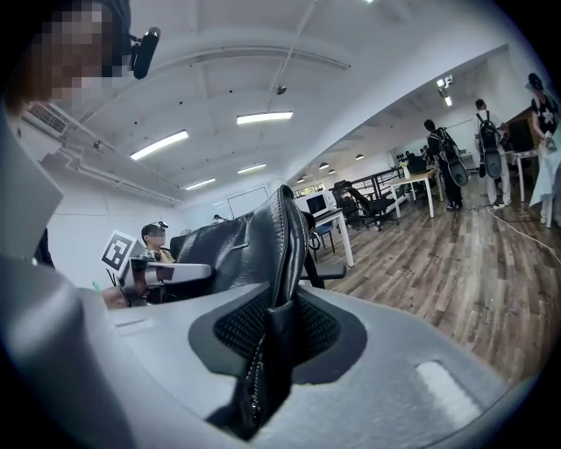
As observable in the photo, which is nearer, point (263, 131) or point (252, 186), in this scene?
point (263, 131)

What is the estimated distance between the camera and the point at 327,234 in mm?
2834

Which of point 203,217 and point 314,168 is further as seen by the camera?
point 314,168

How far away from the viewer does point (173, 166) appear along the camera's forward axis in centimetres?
381.5

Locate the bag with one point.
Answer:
(282,237)

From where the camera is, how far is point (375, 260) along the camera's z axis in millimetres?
1354

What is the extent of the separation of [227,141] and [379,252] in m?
4.901

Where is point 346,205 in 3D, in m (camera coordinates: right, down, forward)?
(1.536, -0.378, 2.908)

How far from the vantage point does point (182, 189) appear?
481.4cm

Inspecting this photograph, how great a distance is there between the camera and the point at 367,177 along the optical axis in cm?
258.1

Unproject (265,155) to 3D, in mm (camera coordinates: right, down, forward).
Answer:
(-676, -2788, 5221)

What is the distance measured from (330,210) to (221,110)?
3326 millimetres

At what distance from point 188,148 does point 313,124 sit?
12.596 feet

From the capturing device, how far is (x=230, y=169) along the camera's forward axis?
5.085 m

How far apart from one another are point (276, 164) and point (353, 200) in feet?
12.433

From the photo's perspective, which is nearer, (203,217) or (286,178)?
(203,217)

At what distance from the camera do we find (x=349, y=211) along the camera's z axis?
2786 mm

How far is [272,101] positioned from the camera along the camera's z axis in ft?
8.098
